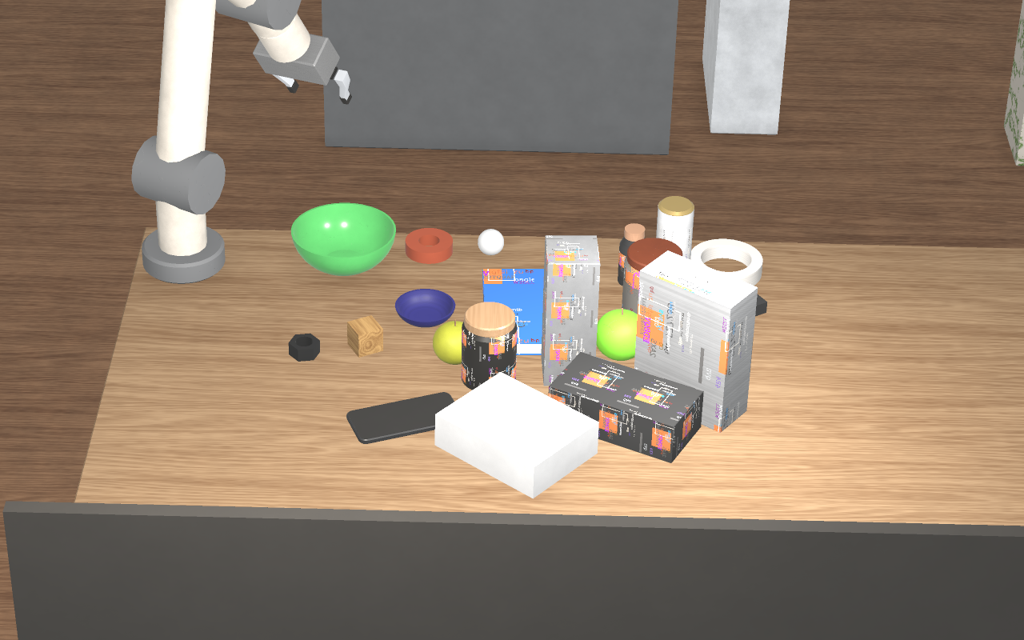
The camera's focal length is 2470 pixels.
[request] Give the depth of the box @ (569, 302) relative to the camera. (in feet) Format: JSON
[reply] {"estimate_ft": 11.0}
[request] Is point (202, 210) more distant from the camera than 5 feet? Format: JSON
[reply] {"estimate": true}
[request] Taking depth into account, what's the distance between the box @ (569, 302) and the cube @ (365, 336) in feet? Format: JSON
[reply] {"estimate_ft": 1.0}
